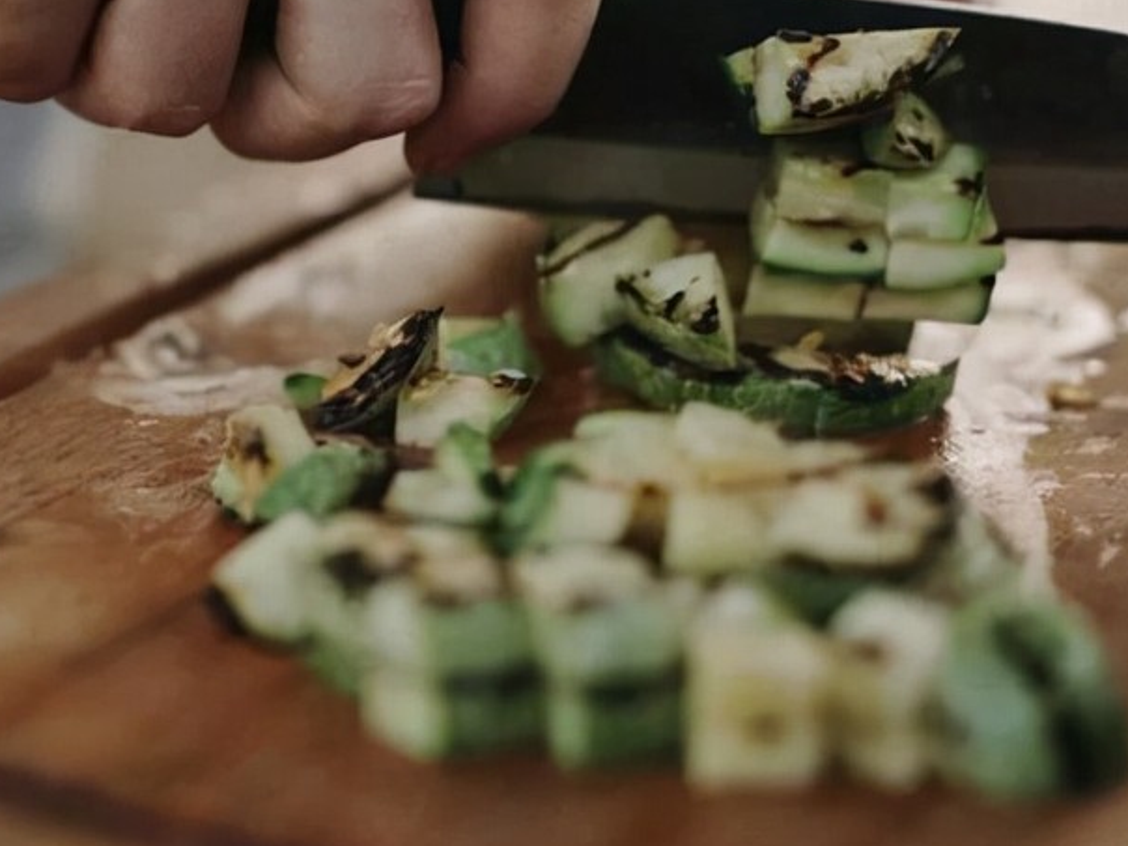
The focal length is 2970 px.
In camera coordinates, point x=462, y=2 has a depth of 44.8 cm.
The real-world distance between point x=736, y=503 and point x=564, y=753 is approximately 4.2 cm.
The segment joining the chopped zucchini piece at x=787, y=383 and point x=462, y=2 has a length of 7.8 cm.
